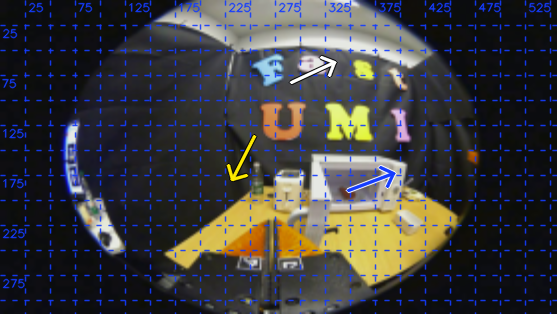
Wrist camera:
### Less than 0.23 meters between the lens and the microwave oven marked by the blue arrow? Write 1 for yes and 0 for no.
0

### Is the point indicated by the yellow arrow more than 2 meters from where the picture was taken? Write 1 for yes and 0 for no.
0

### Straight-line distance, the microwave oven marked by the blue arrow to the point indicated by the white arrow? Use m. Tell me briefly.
About 1.004 meters apart.

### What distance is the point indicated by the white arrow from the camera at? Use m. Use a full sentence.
The point indicated by the white arrow sits about 0.775 meters away.

